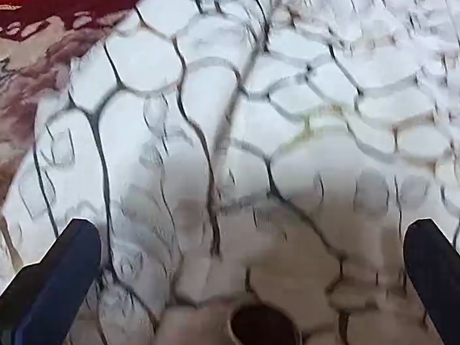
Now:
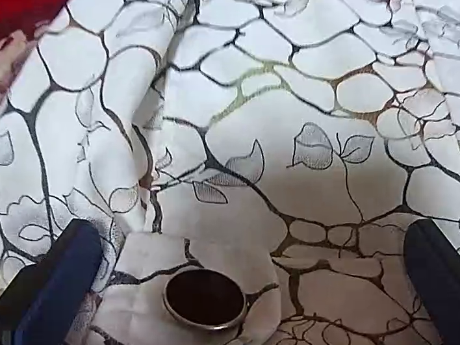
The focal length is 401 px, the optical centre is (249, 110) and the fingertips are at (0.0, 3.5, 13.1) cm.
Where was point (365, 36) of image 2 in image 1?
[424, 88]
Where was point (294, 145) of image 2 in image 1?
[355, 187]
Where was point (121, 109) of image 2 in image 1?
[204, 123]
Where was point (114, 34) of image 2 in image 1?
[192, 44]
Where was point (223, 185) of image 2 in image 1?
[281, 216]
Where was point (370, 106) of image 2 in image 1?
[429, 151]
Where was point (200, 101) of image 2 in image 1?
[267, 129]
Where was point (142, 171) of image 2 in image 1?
[207, 191]
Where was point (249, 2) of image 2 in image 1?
[318, 38]
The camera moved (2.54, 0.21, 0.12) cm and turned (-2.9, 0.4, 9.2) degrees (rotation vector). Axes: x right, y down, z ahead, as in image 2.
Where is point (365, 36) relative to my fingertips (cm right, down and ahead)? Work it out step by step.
Same point in image 1: (424, 88)
Lens distortion: too large to triangulate
Depth by eye ~ 17.0 cm
Right of the camera ~ 5.1 cm
Down from the camera ~ -3.3 cm
From the fingertips = (right, down, depth) - fingertips = (5.1, -3.3, 17.0) - (0.0, 3.5, 13.1) = (5.1, -6.8, 3.9) cm
Would the fingertips close on that exact spot? no
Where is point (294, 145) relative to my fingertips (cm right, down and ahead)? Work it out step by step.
Same point in image 1: (355, 187)
Lens distortion: small
Corrected for the turn = (355, 187) rotated by (2.9, -0.4, -9.2) degrees = (360, 149)
Parallax in x = 360 - 294 = 66 px
Pixels from centre = 360 - 249 = 111 px
Depth = (focal length * move right - pixels from centre * move ahead) / parallax = (401 * 2.54 - 111 * 0.12) / 66 = (1018.54 - 13.32) / 66 = 1005.22 / 66 = 15.2 cm
Right of the camera = (x - centre x) * depth / focal length = (294 - 249) * 15.2 / 401 = 1.7 cm
Down from the camera = (y - centre y) * depth / focal length = (145 - 110) * 15.2 / 401 = 1.3 cm
From the fingertips = (right, down, depth) - fingertips = (1.7, 1.3, 15.2) - (0.0, 3.5, 13.1) = (1.7, -2.2, 2.1) cm
Would the fingertips close on that exact spot? no
